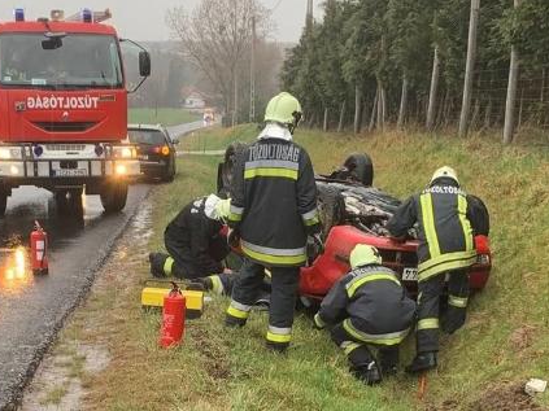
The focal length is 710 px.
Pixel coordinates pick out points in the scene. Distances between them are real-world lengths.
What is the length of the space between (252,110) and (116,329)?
53.4 m

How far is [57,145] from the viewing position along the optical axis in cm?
1130

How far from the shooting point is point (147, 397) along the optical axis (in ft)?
13.2

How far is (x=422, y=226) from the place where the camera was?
18.6 feet

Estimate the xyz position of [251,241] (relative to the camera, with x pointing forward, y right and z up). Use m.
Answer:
(5.16, -0.17, -0.26)

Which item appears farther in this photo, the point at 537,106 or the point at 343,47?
the point at 343,47

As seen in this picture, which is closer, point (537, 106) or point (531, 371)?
point (531, 371)

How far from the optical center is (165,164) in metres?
18.4

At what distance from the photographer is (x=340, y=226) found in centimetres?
632

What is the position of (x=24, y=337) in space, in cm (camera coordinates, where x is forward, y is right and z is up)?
(553, -201, -107)

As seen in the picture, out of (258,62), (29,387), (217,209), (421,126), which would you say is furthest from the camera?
(258,62)

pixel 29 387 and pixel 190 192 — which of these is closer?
pixel 29 387

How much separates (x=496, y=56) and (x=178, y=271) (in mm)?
9116

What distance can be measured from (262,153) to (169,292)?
1439 mm

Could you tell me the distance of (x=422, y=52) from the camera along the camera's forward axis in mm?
17495

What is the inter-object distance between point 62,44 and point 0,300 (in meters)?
6.05

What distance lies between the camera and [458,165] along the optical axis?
10.8 metres

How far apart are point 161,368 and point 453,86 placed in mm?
12805

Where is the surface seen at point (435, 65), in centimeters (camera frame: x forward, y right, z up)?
(1602, 351, 309)

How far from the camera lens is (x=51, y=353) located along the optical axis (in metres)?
5.28

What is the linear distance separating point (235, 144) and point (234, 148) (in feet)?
0.39

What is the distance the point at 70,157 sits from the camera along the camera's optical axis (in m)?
11.4

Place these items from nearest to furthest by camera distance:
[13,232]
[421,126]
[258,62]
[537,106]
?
[13,232], [537,106], [421,126], [258,62]
